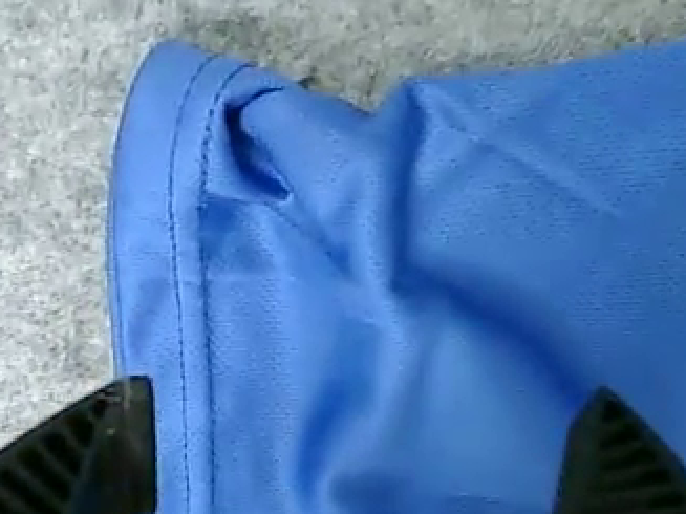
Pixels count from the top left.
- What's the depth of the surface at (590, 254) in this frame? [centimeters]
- Approx. 18.6 centimetres
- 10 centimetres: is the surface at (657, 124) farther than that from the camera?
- Yes
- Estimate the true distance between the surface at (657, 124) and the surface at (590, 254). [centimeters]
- Approx. 2.6 centimetres
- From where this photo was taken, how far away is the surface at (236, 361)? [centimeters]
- Approx. 19.4 centimetres
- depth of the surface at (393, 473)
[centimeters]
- Approx. 20.5 centimetres
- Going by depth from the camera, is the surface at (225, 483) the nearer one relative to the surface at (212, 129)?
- No
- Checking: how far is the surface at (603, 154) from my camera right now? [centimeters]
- Approx. 18.4 centimetres
